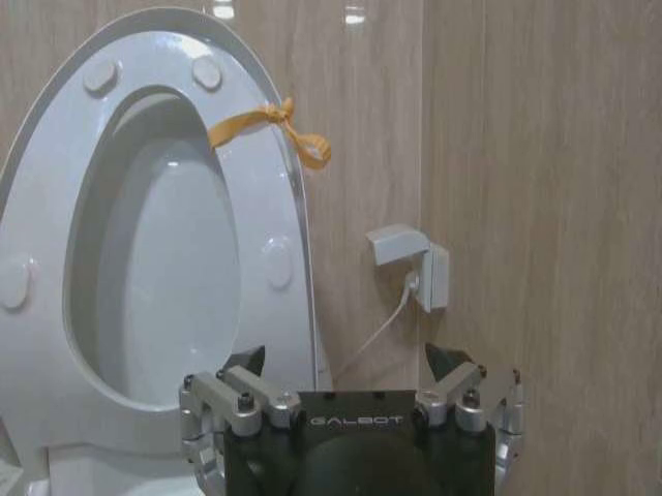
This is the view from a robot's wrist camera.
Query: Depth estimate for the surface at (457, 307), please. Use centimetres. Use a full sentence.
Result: Relative to the camera, the surface at (457, 307) sits at a depth of 65 centimetres.
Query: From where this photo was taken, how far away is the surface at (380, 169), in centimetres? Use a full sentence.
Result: The z-distance from the camera to the surface at (380, 169) is 76 centimetres.
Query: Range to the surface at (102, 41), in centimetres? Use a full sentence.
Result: The range from the camera to the surface at (102, 41) is 45 centimetres.
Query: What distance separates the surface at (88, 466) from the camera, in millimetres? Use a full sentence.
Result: In camera coordinates, the surface at (88, 466) has a depth of 405 millimetres.
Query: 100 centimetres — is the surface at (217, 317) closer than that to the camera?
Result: yes
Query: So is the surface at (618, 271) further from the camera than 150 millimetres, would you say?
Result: yes
